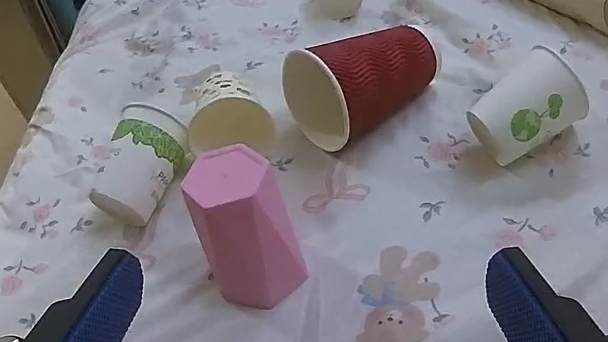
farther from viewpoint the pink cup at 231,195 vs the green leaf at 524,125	The green leaf.
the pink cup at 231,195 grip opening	54mm.
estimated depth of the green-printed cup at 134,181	321mm.
